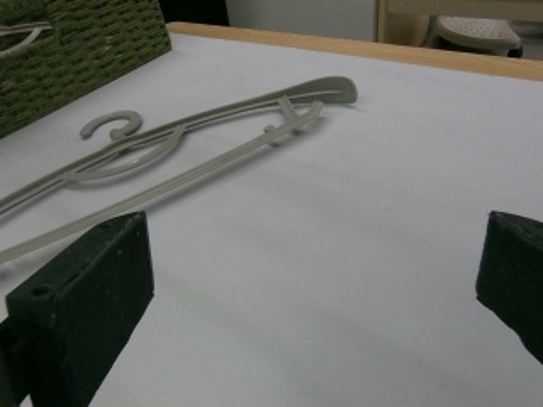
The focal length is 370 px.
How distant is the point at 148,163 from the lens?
1.095 feet

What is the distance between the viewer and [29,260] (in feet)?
0.88

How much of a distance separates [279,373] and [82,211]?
209 millimetres

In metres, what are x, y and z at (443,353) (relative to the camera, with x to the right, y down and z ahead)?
(0.083, 0.072, 0.174)

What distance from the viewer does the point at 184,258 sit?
9.67 inches

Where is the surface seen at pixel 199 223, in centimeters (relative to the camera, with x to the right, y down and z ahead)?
(-5.2, 1.4, 26.8)

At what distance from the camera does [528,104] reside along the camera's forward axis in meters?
0.31

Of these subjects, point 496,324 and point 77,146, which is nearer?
point 496,324

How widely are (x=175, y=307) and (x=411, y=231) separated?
0.15 metres

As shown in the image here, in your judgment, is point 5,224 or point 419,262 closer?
point 419,262

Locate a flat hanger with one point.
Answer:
(177, 153)

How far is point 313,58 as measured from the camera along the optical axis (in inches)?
17.80

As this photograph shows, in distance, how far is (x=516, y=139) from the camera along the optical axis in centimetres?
28.2

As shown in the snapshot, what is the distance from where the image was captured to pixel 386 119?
329 mm

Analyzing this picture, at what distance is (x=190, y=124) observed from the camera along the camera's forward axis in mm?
365

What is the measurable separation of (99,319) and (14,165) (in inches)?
14.62

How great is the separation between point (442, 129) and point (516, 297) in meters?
0.26

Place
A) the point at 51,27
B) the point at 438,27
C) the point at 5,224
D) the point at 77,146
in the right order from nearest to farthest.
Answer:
1. the point at 5,224
2. the point at 77,146
3. the point at 51,27
4. the point at 438,27
